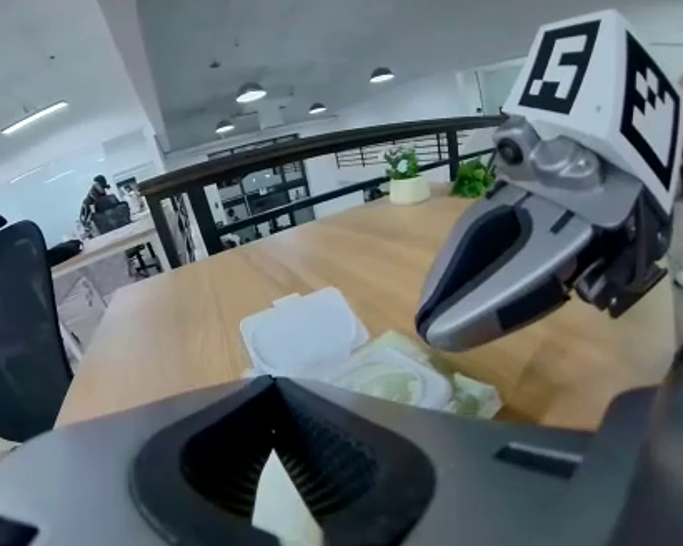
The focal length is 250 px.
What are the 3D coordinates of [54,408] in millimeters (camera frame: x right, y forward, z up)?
(-581, 280, -322)

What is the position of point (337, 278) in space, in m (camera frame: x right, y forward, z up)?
(-0.006, 0.428, -0.010)

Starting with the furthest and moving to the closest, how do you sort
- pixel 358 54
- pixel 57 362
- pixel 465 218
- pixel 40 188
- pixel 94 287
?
pixel 358 54
pixel 40 188
pixel 94 287
pixel 57 362
pixel 465 218

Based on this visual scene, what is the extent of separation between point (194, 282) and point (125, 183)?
511.7 cm

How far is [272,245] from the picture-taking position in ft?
2.028

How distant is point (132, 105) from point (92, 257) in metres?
3.980

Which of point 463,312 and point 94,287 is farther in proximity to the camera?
point 94,287

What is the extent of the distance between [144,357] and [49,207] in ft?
17.710

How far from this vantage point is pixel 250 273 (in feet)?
1.595

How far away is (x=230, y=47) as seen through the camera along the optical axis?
9.644ft

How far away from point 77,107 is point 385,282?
5.405 m

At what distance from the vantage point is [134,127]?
10.424ft

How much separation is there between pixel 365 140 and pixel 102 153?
5209mm

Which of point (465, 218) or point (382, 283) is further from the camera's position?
point (382, 283)

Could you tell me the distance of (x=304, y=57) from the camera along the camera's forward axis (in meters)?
4.066

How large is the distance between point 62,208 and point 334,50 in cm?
619.1

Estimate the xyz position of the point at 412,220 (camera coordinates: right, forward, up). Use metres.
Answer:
(0.180, 0.639, 0.129)

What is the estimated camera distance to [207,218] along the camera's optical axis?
0.757 metres

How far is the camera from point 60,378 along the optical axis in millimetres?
291

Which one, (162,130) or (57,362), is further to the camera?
(162,130)

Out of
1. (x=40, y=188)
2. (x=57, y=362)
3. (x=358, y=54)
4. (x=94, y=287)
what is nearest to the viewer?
(x=57, y=362)

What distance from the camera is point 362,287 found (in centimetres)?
39.3

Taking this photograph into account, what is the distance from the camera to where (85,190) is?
289.8cm
